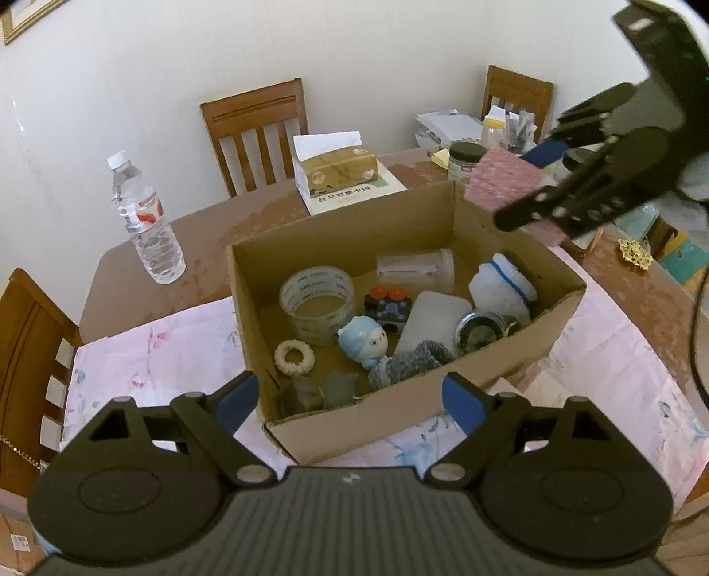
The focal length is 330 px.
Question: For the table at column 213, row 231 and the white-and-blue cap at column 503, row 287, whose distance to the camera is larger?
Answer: the table

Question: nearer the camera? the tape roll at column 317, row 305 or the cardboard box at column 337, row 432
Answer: the cardboard box

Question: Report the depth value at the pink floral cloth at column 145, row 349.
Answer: roughly 37 cm

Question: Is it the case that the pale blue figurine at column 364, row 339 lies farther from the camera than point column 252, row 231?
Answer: no

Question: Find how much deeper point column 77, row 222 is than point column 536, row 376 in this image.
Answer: roughly 74 cm

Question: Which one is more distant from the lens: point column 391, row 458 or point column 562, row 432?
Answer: point column 391, row 458

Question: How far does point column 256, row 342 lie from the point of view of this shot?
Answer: roughly 28 cm

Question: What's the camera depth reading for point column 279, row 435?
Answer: roughly 20 cm

